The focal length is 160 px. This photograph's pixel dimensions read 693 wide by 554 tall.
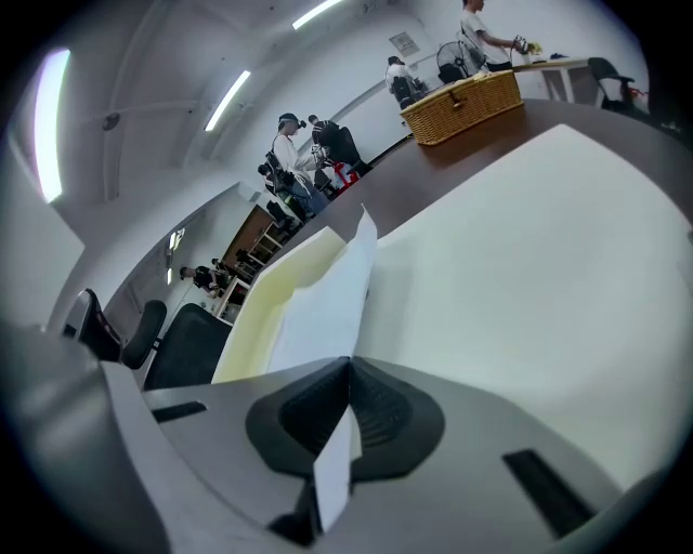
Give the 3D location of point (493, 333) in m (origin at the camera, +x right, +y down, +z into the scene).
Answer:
(0.094, 0.037, 0.084)

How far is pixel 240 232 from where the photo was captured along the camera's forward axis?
4.71 m

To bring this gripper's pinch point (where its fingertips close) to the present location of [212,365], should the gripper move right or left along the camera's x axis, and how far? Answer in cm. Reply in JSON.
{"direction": "left", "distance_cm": 66.6}

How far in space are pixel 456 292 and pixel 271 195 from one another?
16.787 ft

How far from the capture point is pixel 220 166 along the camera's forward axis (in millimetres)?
3124

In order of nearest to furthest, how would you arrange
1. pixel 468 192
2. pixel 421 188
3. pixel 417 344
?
pixel 417 344, pixel 468 192, pixel 421 188

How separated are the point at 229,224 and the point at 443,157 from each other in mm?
6082

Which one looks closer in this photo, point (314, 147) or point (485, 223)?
point (485, 223)

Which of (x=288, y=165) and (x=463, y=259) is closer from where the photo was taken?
(x=463, y=259)

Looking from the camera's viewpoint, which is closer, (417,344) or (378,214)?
(417,344)

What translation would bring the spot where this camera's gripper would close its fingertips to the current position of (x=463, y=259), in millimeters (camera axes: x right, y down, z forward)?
(104, -69, 16)

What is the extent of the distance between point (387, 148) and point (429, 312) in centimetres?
453.6

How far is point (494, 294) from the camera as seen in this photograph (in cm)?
9.4

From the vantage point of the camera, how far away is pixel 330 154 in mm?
1640

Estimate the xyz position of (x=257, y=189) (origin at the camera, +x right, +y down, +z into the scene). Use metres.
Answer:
(-2.547, -2.410, 3.821)

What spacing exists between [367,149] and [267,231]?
353.3 cm

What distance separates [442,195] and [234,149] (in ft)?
17.28

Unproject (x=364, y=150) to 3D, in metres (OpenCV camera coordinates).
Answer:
(0.340, -3.055, 3.357)

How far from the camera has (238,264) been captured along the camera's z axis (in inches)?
210.44

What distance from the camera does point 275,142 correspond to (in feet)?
4.08

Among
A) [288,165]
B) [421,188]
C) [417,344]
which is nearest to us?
[417,344]

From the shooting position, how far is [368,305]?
173 millimetres

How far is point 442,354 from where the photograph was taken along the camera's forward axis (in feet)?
0.33

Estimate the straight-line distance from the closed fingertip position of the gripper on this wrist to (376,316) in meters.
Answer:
0.06

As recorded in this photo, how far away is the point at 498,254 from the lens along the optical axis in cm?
10.2
